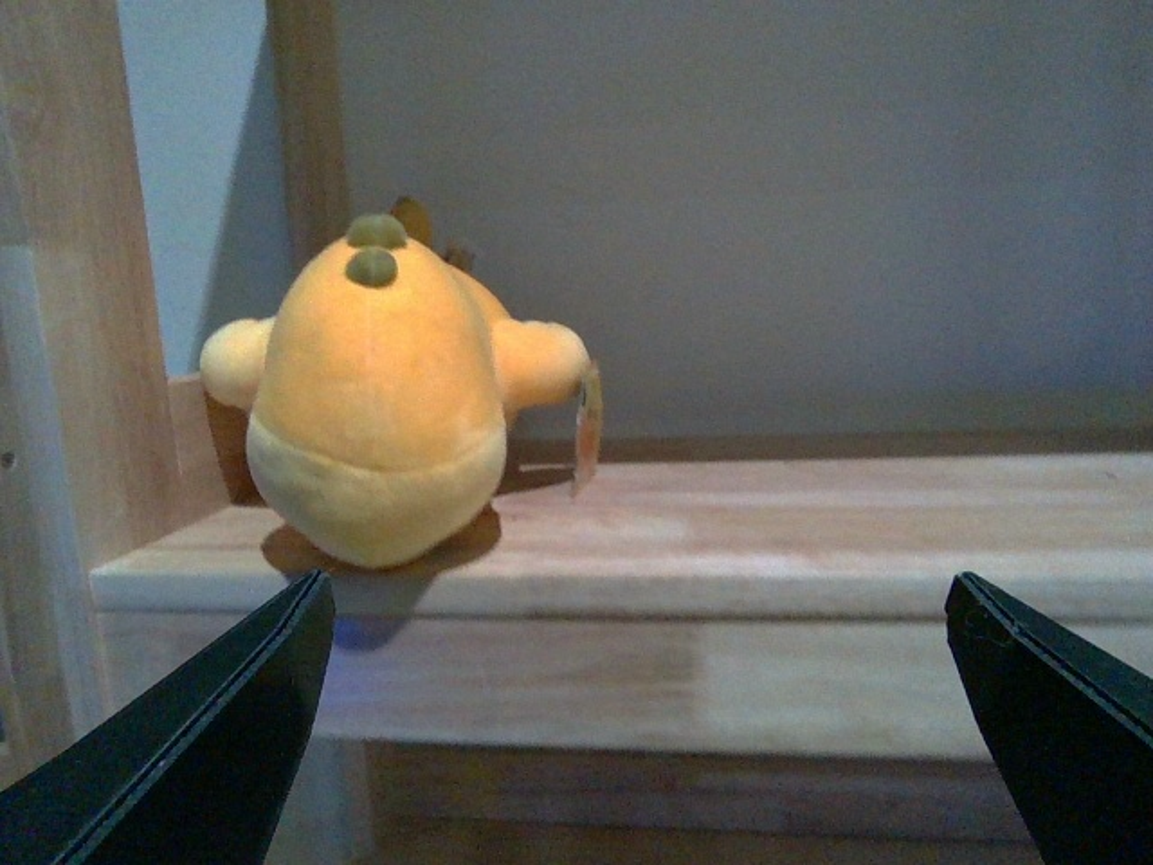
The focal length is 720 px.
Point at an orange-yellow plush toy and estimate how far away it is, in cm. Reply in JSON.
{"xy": [382, 402], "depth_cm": 24.1}
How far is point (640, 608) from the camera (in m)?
0.27
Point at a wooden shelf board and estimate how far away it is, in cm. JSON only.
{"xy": [757, 523], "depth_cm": 31.5}
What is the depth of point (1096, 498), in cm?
33.7
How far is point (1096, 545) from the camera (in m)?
0.27
